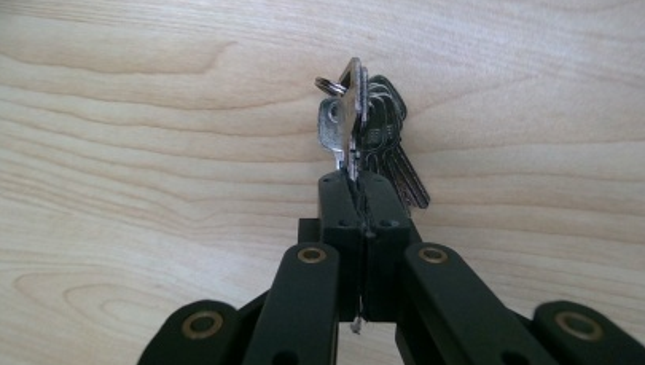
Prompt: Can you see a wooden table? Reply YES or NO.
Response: YES

